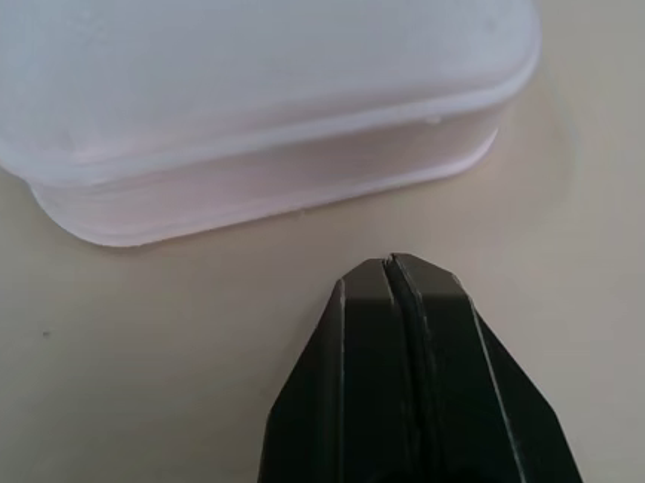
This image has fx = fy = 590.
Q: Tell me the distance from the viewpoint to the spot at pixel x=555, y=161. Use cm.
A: 11.1 centimetres
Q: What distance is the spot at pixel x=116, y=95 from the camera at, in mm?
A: 83 millimetres
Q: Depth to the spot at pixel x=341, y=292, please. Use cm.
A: 7.6 centimetres
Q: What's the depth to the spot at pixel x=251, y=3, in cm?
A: 8.9 centimetres
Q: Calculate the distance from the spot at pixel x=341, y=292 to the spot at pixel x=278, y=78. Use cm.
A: 3.2 centimetres
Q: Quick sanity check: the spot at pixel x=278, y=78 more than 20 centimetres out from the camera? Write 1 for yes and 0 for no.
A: 0
